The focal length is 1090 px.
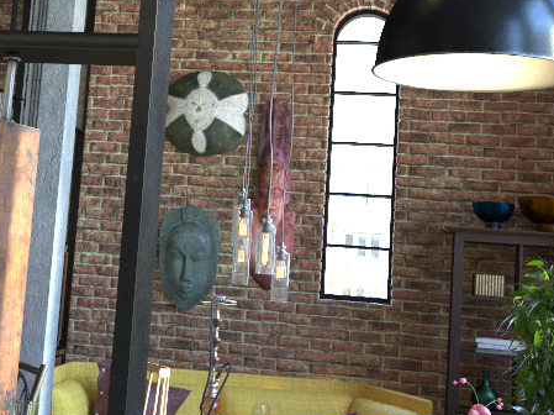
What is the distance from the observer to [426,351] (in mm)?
6474

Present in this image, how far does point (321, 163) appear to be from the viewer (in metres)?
6.61

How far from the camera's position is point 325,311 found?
6541 mm

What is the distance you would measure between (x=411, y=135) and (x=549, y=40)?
3.88 m

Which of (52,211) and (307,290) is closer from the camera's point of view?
(52,211)

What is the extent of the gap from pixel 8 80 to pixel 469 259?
598 cm

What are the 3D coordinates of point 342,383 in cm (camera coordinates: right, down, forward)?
(36, 100, 647)

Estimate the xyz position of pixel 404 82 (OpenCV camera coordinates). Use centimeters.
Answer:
(35, -35, 310)

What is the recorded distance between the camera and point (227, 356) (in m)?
6.58

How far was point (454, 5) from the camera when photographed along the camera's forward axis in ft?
8.83

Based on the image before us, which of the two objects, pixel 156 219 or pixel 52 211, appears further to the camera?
pixel 52 211

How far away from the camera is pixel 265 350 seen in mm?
6556

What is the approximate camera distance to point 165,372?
3.42 metres

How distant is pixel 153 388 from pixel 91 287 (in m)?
0.78

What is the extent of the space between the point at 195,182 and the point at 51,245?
5.38 ft

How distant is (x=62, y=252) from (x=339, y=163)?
2064 mm

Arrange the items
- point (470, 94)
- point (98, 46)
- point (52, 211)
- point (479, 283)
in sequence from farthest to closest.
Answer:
point (470, 94) > point (479, 283) > point (52, 211) > point (98, 46)

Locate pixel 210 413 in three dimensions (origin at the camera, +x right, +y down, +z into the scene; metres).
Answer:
(-0.29, 0.89, 4.86)

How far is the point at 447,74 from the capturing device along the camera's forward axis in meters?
3.15

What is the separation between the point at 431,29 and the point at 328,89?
3953mm

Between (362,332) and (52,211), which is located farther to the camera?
(362,332)

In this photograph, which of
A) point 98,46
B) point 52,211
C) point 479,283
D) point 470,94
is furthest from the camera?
point 470,94

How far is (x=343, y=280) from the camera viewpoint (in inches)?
263
